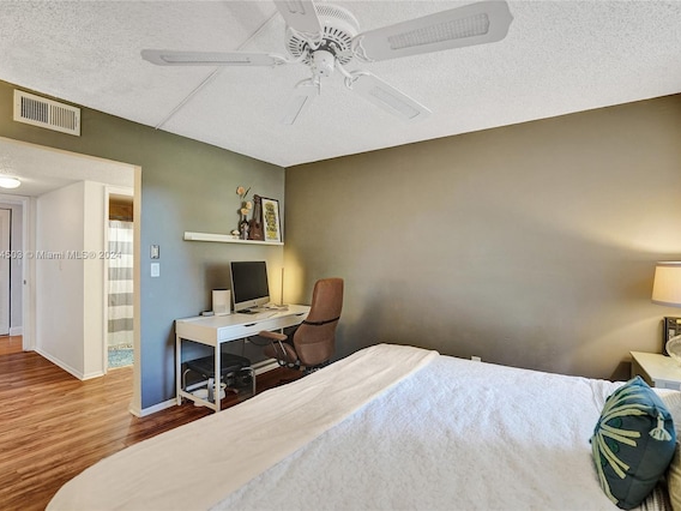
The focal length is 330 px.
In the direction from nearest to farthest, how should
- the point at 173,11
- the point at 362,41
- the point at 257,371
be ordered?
the point at 362,41 → the point at 173,11 → the point at 257,371

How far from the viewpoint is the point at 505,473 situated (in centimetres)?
106

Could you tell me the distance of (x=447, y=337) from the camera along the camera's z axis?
3.00 metres

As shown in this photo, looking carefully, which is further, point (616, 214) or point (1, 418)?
point (1, 418)

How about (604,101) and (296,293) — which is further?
(296,293)

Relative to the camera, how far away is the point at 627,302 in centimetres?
228

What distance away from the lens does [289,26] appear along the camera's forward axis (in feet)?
3.92

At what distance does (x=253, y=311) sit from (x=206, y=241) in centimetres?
85

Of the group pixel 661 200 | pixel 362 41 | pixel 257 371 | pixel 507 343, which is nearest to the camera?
pixel 362 41

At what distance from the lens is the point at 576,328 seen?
245cm

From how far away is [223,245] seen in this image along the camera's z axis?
11.5 ft

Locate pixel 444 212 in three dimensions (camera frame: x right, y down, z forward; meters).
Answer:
(0.97, -0.40, 3.03)

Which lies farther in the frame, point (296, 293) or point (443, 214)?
point (296, 293)

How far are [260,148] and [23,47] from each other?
6.04ft

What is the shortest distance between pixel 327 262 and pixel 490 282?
5.78 ft

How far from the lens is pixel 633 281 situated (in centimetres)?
226

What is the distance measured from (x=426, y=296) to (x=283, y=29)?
240cm

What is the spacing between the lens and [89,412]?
291cm

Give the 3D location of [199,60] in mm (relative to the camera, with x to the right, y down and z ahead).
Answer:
(-574, -798, 1369)

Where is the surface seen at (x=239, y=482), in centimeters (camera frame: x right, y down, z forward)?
(-30, 68, 100)

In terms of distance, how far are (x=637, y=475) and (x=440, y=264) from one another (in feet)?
7.31

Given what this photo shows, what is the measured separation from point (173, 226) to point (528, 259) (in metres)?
3.08

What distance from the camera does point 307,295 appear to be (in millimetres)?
3998
